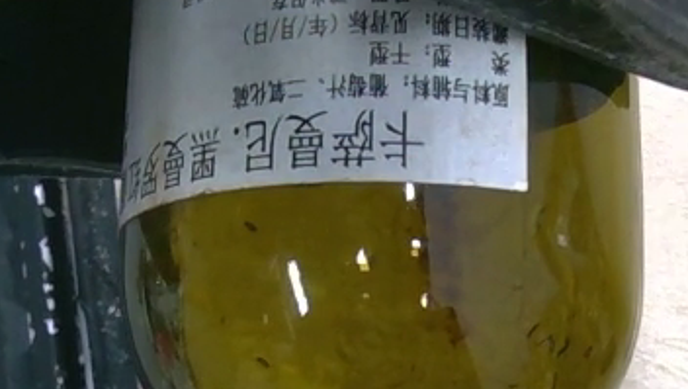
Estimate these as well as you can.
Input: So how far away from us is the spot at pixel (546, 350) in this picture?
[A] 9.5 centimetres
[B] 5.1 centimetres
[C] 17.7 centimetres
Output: A
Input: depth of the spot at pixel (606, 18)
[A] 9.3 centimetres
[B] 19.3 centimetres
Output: A
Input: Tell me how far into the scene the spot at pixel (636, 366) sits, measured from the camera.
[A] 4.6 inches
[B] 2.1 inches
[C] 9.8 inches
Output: C
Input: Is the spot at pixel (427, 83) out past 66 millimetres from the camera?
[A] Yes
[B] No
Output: A
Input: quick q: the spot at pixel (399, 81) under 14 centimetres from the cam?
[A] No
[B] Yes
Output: B
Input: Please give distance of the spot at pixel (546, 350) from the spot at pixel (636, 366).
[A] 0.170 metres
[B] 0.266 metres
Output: A
